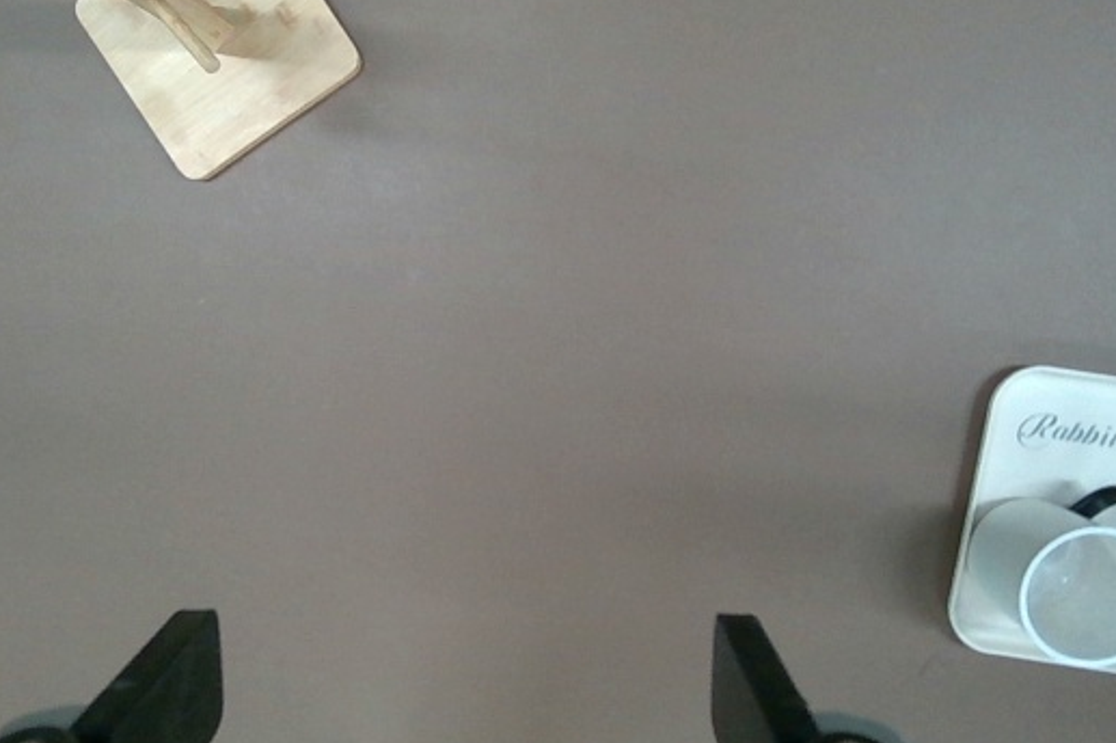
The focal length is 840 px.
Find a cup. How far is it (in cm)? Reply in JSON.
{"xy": [1084, 584], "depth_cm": 61.3}
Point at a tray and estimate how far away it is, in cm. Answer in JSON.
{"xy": [1069, 433], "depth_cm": 61.8}
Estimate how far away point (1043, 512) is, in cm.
58.9
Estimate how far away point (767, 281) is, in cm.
62.0
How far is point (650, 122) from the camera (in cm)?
61.3
